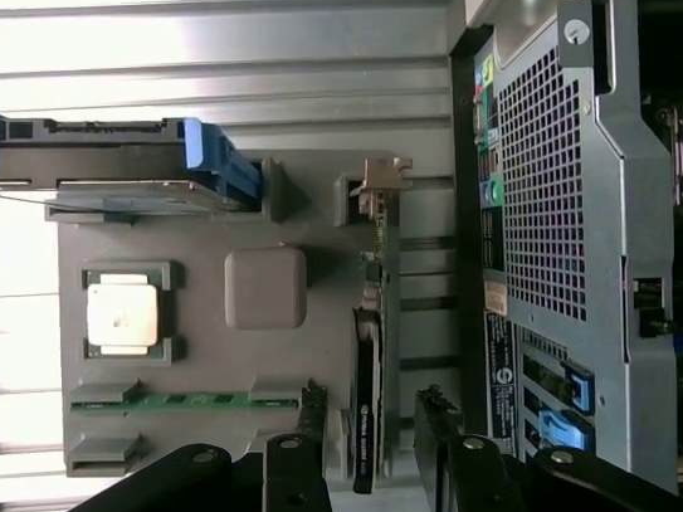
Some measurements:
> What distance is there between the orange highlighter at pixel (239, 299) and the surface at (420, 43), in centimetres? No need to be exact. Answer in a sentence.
I can't spot any orange highlighter.
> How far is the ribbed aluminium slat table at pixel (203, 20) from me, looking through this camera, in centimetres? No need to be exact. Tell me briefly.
Depth: 32 centimetres.
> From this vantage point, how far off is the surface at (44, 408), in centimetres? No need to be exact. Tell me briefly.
33 centimetres or so.
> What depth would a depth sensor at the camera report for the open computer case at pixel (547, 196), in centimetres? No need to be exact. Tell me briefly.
Roughly 22 centimetres.
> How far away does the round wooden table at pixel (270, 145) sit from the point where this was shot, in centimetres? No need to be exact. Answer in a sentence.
I don't see a round wooden table.
